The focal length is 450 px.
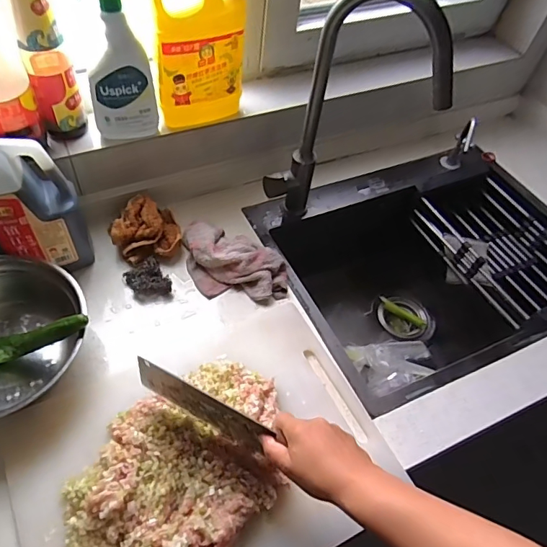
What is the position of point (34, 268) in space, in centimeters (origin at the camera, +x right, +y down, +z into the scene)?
(-35.9, -0.7, 63.9)

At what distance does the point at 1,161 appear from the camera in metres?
0.575

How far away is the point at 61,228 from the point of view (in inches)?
26.71

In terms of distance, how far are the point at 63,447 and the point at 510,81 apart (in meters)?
1.357

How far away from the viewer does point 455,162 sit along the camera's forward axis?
1.128 meters

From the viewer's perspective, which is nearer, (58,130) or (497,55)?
(58,130)

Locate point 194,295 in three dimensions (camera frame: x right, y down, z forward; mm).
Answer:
(-140, 38, 764)

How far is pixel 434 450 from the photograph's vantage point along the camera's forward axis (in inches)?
25.56

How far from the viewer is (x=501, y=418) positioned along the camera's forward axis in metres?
0.699

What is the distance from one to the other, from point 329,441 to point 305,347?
0.255 meters

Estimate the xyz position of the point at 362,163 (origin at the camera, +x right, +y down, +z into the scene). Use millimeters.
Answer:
(208, -261, 1094)

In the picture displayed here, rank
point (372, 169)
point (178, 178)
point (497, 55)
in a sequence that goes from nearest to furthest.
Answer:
point (178, 178), point (372, 169), point (497, 55)

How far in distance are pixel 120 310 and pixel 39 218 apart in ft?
0.634

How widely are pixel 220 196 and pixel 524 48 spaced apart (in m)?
0.862

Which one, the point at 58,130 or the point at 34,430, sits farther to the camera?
the point at 58,130

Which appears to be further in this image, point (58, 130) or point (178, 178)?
point (178, 178)

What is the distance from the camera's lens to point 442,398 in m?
0.723

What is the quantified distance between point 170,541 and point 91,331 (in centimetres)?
35.0

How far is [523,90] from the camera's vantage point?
124.8 centimetres

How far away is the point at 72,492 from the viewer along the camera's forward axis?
0.523 metres

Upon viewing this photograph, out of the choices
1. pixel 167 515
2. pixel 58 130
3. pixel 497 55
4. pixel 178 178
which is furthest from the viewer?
pixel 497 55

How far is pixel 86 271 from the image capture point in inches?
30.57

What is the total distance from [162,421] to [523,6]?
4.117 feet
